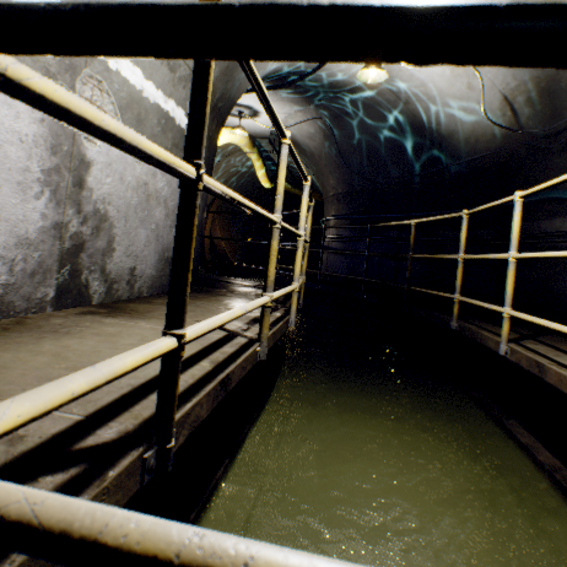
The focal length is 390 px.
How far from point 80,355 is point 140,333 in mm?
525

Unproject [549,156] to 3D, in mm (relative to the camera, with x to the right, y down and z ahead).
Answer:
(3396, -1636, 4899)

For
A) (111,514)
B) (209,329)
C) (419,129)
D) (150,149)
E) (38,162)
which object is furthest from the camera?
(419,129)

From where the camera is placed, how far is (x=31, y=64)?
6.78ft

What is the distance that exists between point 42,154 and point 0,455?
6.33 feet

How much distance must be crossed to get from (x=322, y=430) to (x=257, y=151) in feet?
30.8

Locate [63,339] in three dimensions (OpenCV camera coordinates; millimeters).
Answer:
(-1078, 265, 1950)

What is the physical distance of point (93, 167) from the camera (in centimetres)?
272

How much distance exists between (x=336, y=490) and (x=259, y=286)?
3.72 metres

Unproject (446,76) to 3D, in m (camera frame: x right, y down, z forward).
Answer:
(2.50, -3.19, 5.79)

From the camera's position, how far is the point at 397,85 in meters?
6.60

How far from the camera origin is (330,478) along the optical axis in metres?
2.87

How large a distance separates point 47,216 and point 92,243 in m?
0.48

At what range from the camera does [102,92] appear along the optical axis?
8.69 feet

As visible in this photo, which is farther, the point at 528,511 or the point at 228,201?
the point at 528,511

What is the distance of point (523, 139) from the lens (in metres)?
5.26

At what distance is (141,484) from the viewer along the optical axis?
1.05 metres

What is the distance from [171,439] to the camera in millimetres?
1113

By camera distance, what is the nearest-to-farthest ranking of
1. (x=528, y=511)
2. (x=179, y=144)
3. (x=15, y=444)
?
(x=15, y=444) → (x=528, y=511) → (x=179, y=144)

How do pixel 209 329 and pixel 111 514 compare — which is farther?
pixel 209 329

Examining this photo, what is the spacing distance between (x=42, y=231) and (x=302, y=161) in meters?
10.3

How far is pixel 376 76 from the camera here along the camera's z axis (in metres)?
5.60

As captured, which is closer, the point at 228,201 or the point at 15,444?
the point at 15,444
